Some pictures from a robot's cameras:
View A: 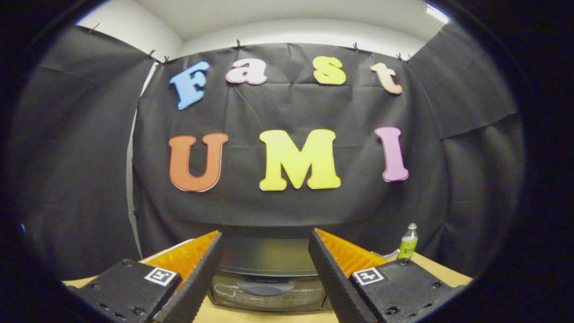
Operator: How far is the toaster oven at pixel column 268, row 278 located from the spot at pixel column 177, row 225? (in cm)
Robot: 57.1
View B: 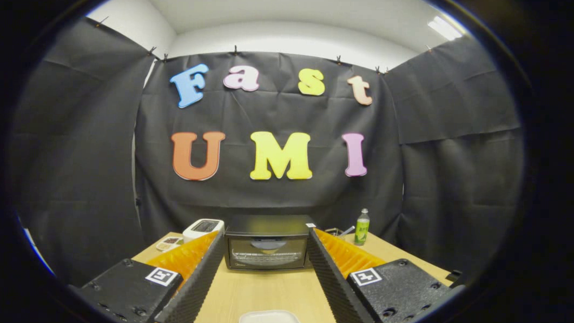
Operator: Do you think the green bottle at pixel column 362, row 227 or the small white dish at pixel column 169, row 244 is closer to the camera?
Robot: small white dish
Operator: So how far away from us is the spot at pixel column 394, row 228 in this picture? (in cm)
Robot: 99.1
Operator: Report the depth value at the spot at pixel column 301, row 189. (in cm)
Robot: 93.0
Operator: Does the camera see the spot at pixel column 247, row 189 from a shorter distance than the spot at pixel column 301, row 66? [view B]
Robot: Yes
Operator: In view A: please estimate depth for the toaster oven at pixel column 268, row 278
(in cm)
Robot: 25.6
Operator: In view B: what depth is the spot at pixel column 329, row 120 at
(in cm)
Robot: 105.7
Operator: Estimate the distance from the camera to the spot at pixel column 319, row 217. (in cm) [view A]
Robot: 65.1
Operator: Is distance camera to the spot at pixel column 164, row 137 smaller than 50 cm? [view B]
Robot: No
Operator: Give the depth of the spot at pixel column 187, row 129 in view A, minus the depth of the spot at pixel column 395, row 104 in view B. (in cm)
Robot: -40.4
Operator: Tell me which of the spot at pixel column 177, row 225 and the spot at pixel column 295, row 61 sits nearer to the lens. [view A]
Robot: spot at pixel column 177, row 225
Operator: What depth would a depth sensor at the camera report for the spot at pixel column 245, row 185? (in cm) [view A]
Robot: 67.7
